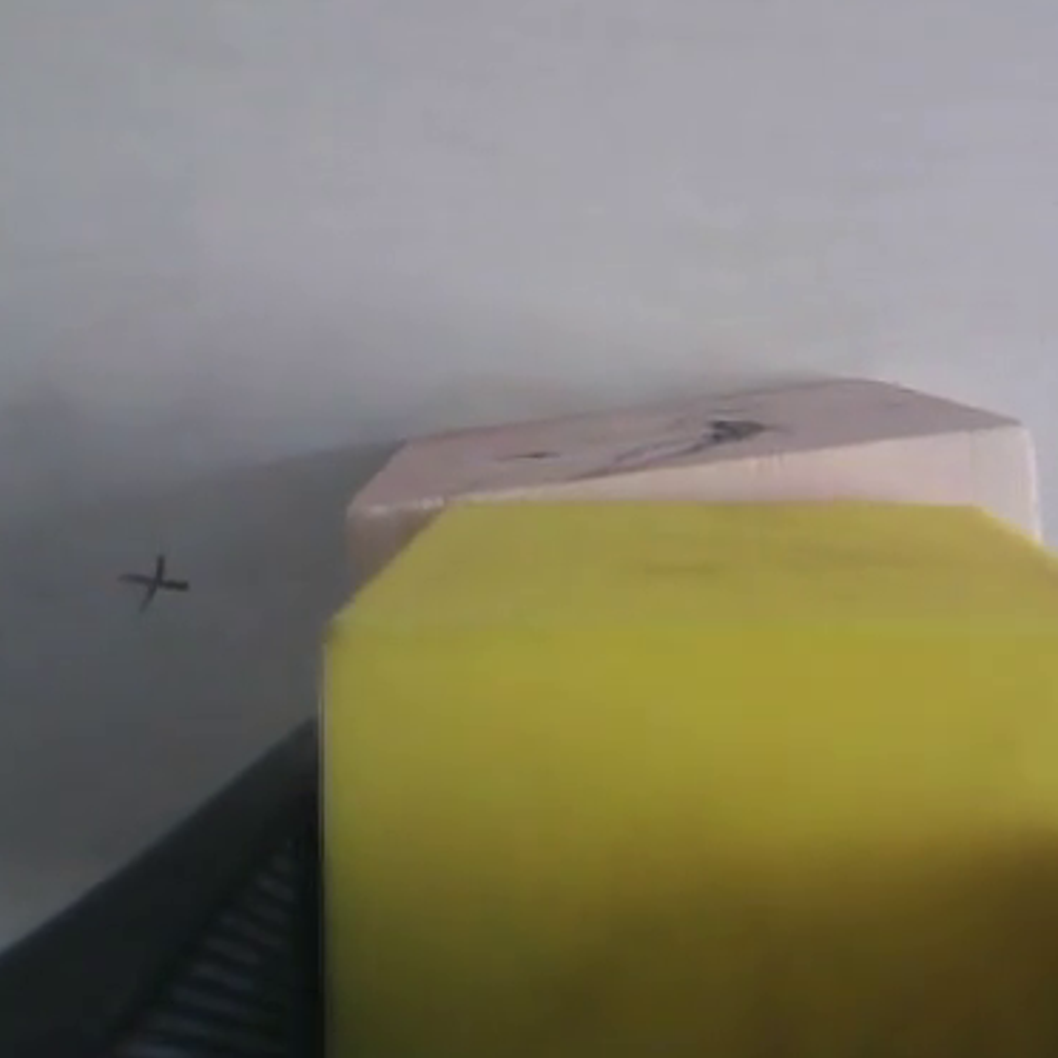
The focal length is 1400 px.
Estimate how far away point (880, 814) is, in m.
0.093
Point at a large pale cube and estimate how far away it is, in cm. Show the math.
Location: (834, 439)
Edge pixels: (356, 496), (1032, 450)
Size in the image = √((1032 − 356)² + (496 − 450)²) = 678 px
Actual size ≈ 7.6 cm
Distance = focal length × actual size ÷ size in the image = 1400 × 7.6 ÷ 678 = 15.7 cm
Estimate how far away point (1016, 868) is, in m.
0.094
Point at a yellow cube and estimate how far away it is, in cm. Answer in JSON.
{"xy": [746, 823], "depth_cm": 9.2}
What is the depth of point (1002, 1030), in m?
0.095
